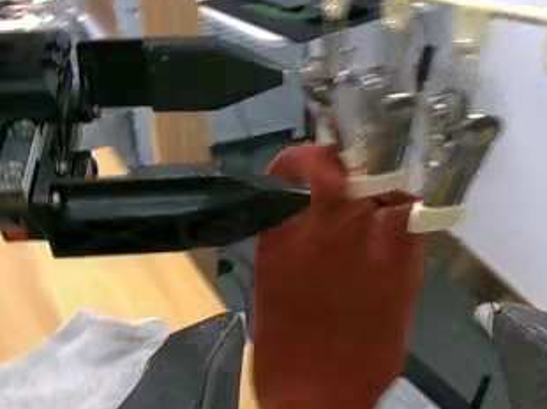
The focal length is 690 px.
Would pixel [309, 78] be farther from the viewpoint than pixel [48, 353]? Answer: No
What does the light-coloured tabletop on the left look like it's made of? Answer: Wood
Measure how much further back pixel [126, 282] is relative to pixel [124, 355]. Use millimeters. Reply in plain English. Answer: Relative to pixel [124, 355], pixel [126, 282] is further back by 76 mm.
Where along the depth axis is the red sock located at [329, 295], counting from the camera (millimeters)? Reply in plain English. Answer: From the lens, the red sock located at [329, 295] is about 308 mm away.
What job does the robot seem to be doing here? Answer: Hanging fabric on clips
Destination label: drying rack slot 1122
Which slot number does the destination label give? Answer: Slot 1122
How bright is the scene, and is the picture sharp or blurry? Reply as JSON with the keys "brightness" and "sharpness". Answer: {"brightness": "bright", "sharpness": "somewhat blurry"}
